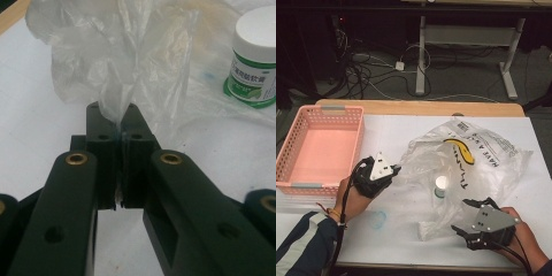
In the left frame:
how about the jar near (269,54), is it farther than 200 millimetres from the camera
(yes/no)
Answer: no
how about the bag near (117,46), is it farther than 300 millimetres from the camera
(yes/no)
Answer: no
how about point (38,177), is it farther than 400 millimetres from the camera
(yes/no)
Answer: no
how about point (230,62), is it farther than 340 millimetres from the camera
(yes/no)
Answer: no
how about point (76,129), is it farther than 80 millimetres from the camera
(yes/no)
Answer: yes
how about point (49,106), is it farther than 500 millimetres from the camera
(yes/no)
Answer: no
